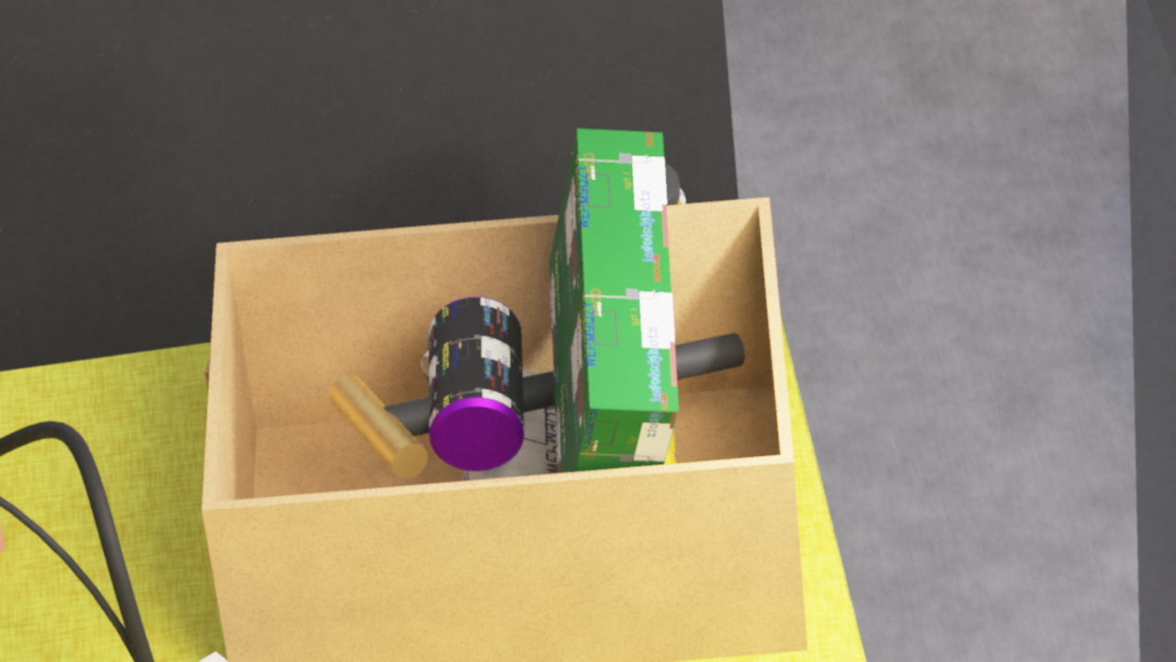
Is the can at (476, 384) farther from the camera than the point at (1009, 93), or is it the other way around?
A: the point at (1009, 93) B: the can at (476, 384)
A: the point at (1009, 93)
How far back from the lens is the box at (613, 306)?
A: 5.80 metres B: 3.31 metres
B: 3.31 metres
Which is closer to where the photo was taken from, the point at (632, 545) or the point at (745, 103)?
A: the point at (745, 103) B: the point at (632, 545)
B: the point at (632, 545)
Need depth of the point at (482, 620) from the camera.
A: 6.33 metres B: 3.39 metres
B: 3.39 metres
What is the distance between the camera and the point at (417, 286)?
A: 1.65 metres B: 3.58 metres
B: 3.58 metres
